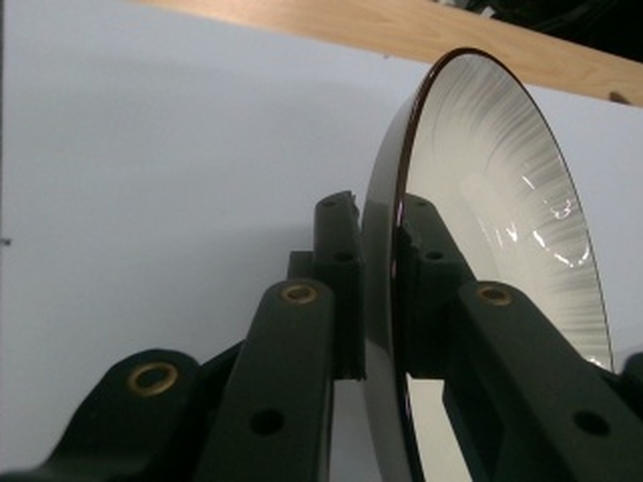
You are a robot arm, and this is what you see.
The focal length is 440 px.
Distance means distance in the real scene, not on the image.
What's the straight distance from the point at 350,358 over to the point at 167,322? -> Straight line: 101 mm.
Taking 70 mm as the threshold, is the point at 23,83 beyond it from the camera? (Y/N) -> Y
From where the camera sits, does the point at 167,322 lie nearer than the point at 451,368? (Y/N) -> N
Range to the point at 410,242? -> Its depth is about 90 mm.
